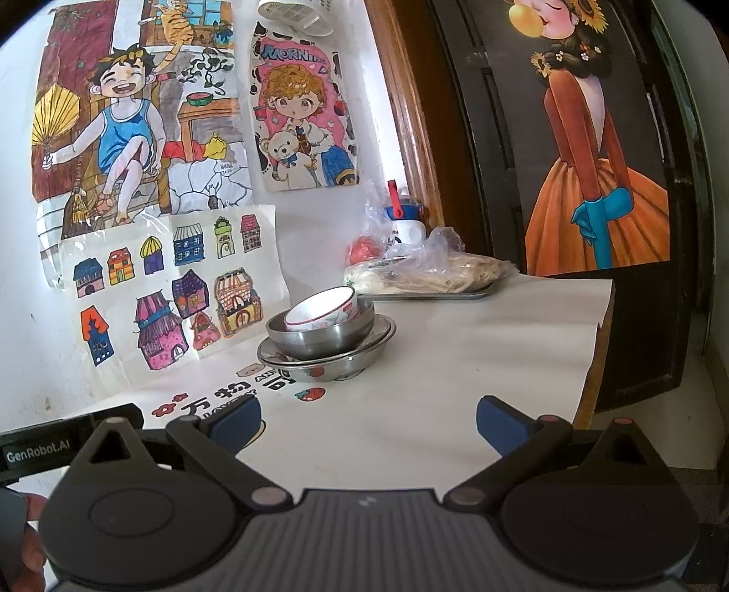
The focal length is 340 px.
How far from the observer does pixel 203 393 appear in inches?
14.47

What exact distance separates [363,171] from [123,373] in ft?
2.128

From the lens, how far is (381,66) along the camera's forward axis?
0.671 metres

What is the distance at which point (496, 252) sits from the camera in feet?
3.010

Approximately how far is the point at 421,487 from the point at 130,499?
17.8 cm

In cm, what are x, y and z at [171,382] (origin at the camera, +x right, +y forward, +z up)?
(-27.7, 41.0, -9.3)

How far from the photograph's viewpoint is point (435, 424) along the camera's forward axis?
24.8 cm

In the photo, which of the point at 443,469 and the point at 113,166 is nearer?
the point at 443,469

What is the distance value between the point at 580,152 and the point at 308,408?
102.0 cm

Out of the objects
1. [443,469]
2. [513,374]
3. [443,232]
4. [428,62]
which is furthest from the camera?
[428,62]

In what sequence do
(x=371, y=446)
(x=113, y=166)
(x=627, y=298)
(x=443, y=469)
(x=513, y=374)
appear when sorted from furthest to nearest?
(x=627, y=298) → (x=113, y=166) → (x=513, y=374) → (x=371, y=446) → (x=443, y=469)

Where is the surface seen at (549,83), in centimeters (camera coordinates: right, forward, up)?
(54.5, 72.6, 70.1)

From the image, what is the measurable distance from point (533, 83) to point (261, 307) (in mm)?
972

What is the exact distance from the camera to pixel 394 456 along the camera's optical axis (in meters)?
0.220

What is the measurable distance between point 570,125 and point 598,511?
1.095 metres

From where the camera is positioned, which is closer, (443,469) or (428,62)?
(443,469)

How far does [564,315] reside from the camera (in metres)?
0.388

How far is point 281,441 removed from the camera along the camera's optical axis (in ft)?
0.850

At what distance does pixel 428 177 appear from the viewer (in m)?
0.715

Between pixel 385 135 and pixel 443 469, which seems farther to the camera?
pixel 385 135

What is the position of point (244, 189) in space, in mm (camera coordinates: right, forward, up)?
(-215, 533, 222)

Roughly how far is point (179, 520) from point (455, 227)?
81.2 cm

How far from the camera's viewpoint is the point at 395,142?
73.5 cm
